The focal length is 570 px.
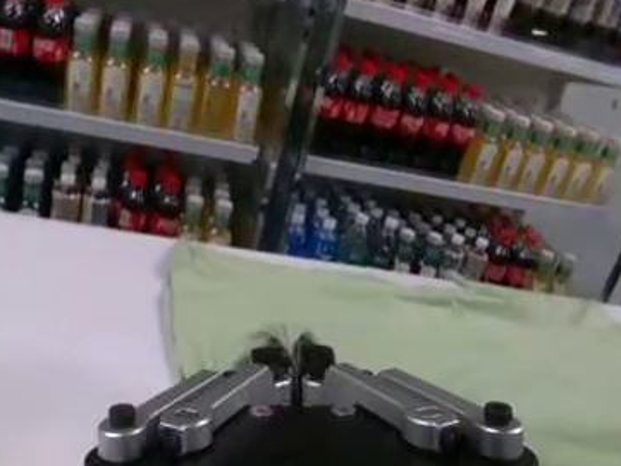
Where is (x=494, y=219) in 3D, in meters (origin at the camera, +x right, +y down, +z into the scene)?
(0.522, -0.041, 1.665)

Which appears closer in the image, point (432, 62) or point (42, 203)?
point (42, 203)

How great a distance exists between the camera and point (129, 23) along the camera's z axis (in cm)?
118.0

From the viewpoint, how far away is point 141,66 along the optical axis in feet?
3.848

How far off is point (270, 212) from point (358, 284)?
2.298 feet

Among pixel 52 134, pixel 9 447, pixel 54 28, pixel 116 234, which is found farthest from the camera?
pixel 52 134

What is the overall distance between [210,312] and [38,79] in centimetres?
90.2

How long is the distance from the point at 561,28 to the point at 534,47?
0.452ft

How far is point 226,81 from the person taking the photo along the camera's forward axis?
1235mm

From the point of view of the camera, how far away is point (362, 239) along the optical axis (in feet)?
4.668

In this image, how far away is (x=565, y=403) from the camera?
1.615 ft

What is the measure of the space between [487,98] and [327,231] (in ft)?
2.052

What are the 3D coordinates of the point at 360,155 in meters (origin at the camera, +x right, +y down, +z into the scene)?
(0.118, -0.188, 1.384)

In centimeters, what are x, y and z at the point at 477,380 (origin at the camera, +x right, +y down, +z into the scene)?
(14.0, 12.5, 49.6)

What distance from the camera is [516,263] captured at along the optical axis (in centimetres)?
158.4

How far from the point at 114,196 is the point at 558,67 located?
43.25 inches

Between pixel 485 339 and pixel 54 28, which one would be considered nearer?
pixel 485 339

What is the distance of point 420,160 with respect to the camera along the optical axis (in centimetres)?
143.9

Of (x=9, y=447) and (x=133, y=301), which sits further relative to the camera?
(x=133, y=301)

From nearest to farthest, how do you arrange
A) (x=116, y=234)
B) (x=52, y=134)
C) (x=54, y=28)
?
(x=116, y=234) < (x=54, y=28) < (x=52, y=134)

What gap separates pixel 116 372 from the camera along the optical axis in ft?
1.234

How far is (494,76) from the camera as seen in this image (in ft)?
5.718

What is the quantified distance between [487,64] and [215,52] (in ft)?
2.940
